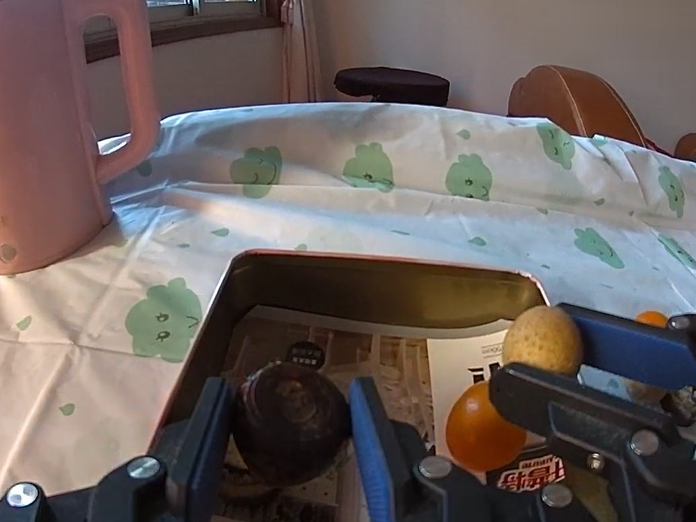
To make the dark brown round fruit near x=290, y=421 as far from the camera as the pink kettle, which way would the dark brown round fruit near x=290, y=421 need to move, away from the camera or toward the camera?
away from the camera
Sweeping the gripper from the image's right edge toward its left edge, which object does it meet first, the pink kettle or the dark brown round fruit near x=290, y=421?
the dark brown round fruit
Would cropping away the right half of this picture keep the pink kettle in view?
yes
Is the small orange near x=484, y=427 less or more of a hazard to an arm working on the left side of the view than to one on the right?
less
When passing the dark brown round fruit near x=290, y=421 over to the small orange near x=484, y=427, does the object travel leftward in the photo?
no
